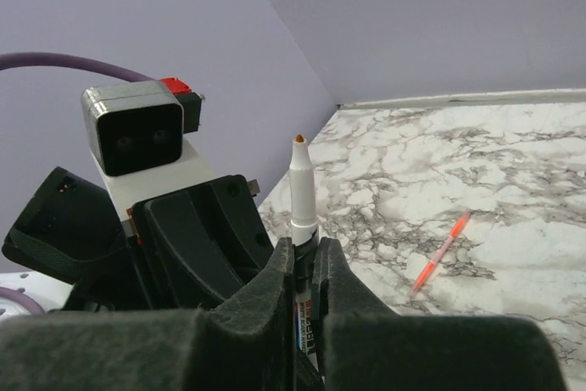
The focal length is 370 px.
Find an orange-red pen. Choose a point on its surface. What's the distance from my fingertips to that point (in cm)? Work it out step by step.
Where the fingertips would meet: pixel (311, 245), depth ≈ 14.9 cm
Orange-red pen: pixel (442, 250), depth ≈ 50.8 cm
Ahead = object depth - fingertip depth = 50.8 - 14.9 = 35.9 cm
Right of the fingertips ≈ 16.4 cm
Down from the fingertips ≈ 5.1 cm
Total distance = √(ahead² + right² + down²) = √(35.9² + 16.4² + 5.1²) = 39.8 cm
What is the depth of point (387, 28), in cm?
71.5
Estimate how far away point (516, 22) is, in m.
0.564
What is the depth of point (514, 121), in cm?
60.5
